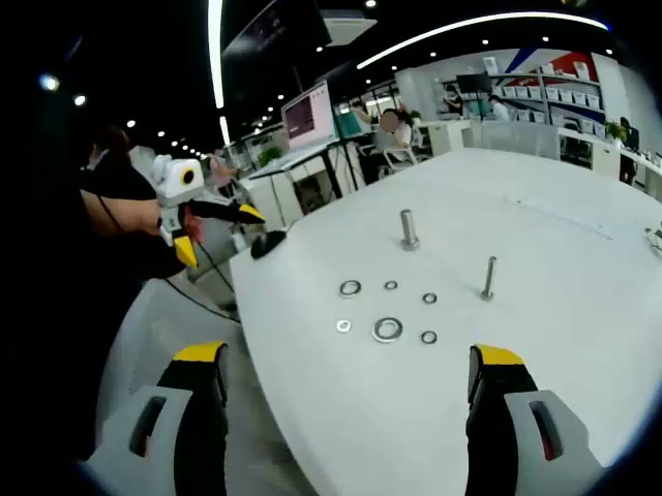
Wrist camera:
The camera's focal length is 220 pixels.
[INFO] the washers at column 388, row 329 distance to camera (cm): 23.4
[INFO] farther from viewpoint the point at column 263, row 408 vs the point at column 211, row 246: point at column 211, row 246
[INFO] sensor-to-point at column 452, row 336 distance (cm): 19.7
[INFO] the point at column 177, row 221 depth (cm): 24.3
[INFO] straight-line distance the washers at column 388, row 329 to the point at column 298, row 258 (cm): 24.6
